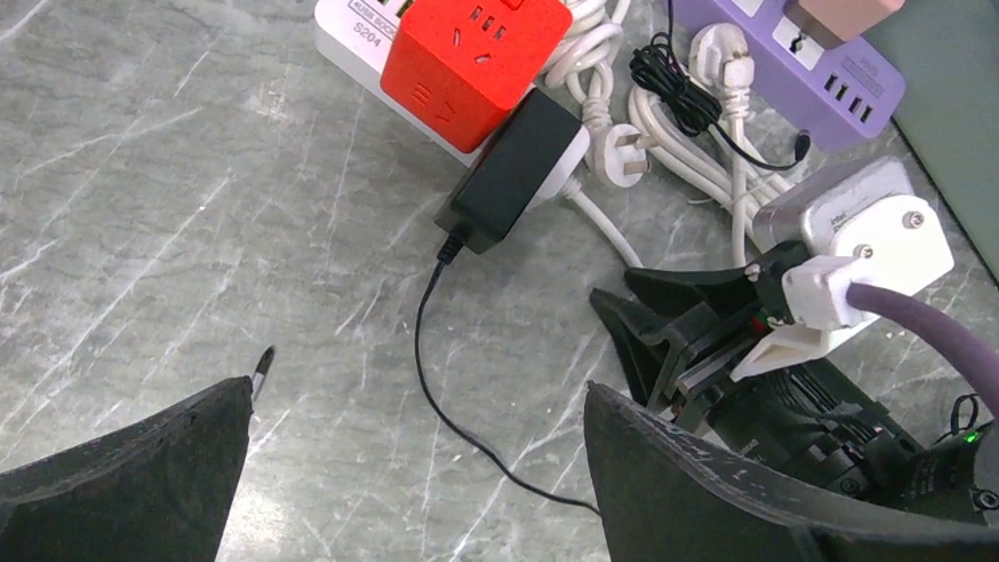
To reach the red cube adapter, the purple power strip at (834,90) would have to move horizontally in the image, toward the left.
In image terms, the vertical direction the red cube adapter must move to reach the black adapter plug is down.
Vertical direction of the black adapter plug from the white power strip at (359,47) in the frame: down
To line up with the white power strip at (359,47), the gripper should sidestep left.
